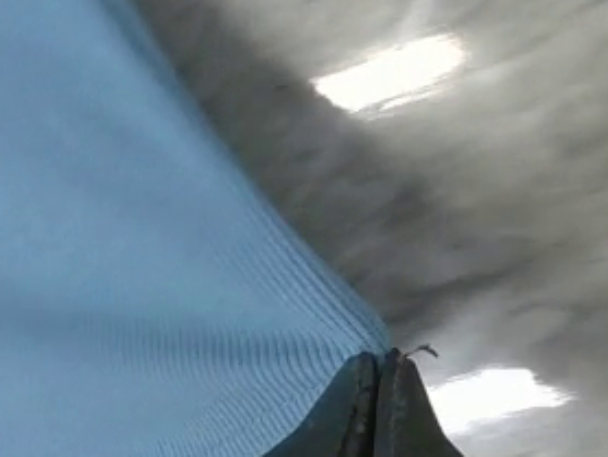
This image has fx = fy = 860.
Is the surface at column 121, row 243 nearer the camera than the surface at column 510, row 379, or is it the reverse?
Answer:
The surface at column 510, row 379
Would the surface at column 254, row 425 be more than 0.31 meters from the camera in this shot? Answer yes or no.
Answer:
No
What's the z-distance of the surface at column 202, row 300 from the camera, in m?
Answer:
Roughly 0.215 meters
